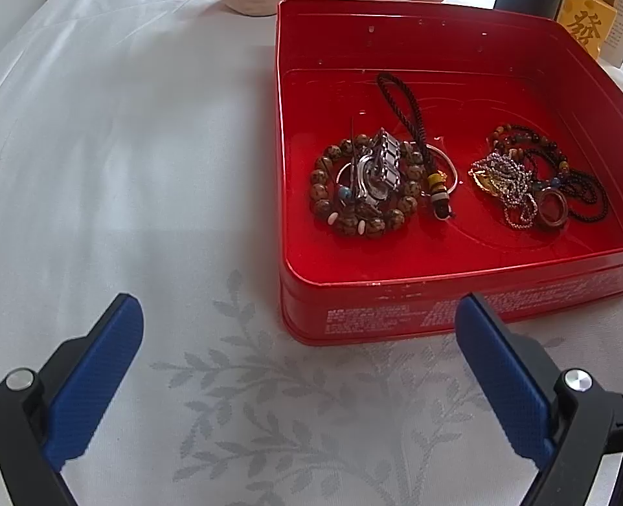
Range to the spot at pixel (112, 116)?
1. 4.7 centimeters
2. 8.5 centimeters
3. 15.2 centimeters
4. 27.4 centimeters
4
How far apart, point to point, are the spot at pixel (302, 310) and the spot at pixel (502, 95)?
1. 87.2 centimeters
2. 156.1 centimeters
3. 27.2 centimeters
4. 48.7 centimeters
3
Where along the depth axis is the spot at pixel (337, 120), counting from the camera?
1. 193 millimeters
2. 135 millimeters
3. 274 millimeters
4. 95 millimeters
3
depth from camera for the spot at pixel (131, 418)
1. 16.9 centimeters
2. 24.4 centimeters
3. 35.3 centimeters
1
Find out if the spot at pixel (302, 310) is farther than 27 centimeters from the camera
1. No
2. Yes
1
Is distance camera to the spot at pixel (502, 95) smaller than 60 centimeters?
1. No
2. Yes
2
